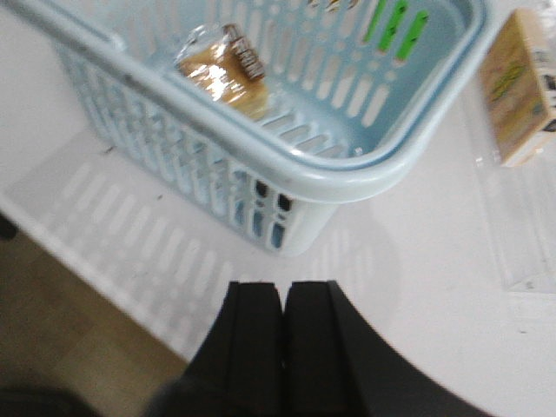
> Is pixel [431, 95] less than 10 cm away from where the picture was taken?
no
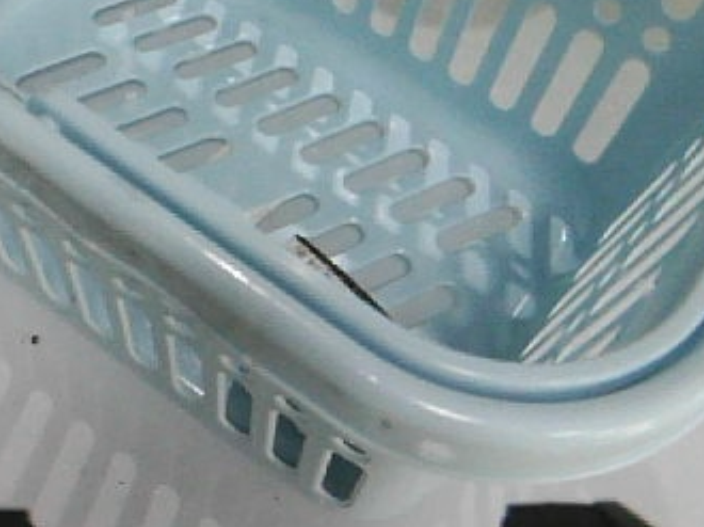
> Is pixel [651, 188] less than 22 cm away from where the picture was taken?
no
